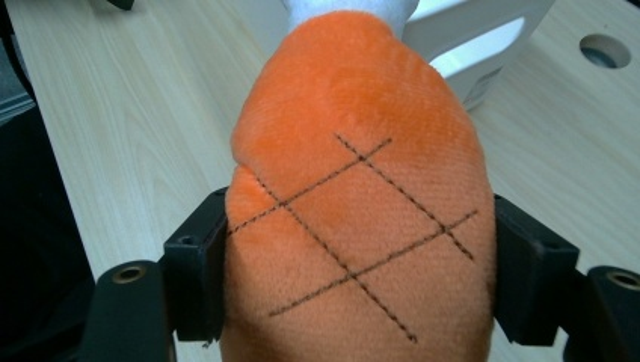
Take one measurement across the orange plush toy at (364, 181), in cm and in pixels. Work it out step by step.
Physical span ≈ 6.0 cm
Edge pixels: (233, 181), (486, 181)
Span in pixels = 486 − 233 = 253 px
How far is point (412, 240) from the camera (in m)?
0.068
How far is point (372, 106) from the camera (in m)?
0.072
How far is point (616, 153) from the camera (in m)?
0.288
